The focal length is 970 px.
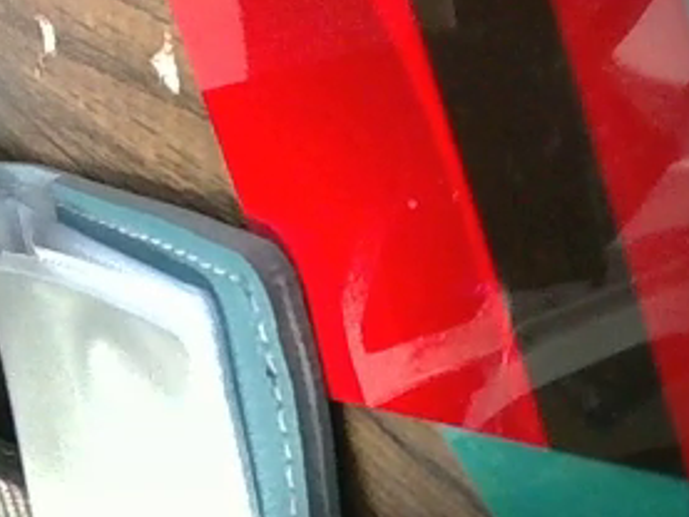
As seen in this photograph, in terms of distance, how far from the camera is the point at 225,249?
3.39 inches

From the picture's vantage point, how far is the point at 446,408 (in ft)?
0.222

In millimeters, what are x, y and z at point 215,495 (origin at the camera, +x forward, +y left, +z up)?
(96, 13, -24)

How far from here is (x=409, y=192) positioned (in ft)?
0.208

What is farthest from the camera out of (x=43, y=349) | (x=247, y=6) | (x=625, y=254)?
(x=43, y=349)

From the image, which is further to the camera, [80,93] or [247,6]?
[80,93]

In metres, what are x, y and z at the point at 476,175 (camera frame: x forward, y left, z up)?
(0.057, -0.008, 0.005)

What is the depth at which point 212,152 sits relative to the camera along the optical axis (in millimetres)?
91

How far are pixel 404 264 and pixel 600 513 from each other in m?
0.021

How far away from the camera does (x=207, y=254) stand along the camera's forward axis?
0.089 metres

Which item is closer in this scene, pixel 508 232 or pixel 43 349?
pixel 508 232

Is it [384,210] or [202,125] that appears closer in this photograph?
[384,210]

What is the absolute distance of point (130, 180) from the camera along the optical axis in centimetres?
11.1

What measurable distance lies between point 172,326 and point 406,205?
0.118 feet

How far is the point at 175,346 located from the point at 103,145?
33 mm

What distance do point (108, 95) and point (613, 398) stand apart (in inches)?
2.88

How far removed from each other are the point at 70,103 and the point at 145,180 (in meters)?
0.020

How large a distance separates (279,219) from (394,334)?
0.053 feet

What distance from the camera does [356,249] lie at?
0.235ft

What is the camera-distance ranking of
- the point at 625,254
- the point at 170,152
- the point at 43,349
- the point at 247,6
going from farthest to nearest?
the point at 43,349, the point at 170,152, the point at 247,6, the point at 625,254

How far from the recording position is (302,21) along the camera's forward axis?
68 mm

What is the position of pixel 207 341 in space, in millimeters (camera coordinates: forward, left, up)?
(87, 12, -8)

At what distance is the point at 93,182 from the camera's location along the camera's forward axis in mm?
120
